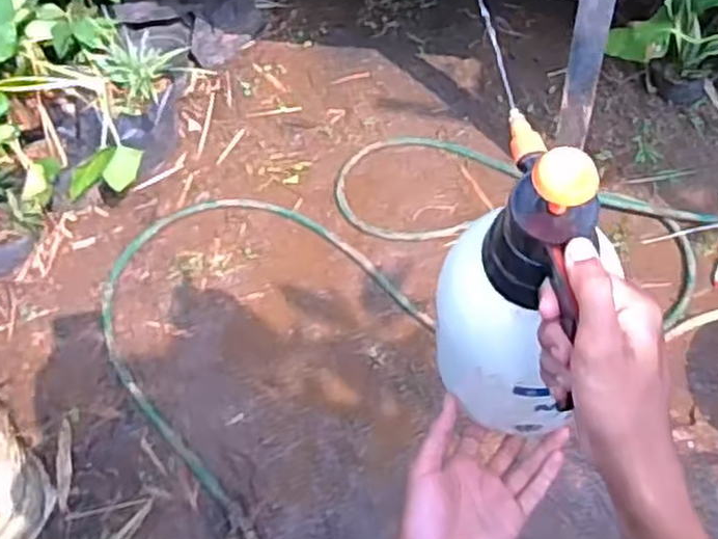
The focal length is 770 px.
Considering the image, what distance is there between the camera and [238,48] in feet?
7.82

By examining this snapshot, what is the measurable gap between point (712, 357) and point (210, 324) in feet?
3.81

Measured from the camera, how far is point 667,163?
76.57 inches

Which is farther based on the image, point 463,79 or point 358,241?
point 463,79

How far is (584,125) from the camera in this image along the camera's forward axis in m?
1.72

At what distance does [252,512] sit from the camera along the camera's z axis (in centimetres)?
164.3

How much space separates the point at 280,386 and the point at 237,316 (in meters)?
0.24

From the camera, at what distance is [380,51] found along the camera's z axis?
7.600 ft

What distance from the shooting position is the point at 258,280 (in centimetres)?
195.6

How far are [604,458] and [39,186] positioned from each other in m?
1.75

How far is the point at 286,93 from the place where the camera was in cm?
226.6

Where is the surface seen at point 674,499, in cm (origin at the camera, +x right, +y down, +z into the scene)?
(16.2, 11.6, 38.6)

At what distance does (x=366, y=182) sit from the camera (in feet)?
6.72

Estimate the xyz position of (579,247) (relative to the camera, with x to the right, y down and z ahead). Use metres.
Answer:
(0.119, -0.012, 0.399)

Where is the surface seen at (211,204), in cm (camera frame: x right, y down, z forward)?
(-36.5, -18.1, 208.6)

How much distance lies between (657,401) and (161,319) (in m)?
1.67

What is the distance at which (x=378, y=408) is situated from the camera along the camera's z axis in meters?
1.75

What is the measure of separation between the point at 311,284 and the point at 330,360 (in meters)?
0.23

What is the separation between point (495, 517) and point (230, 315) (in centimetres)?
138.7
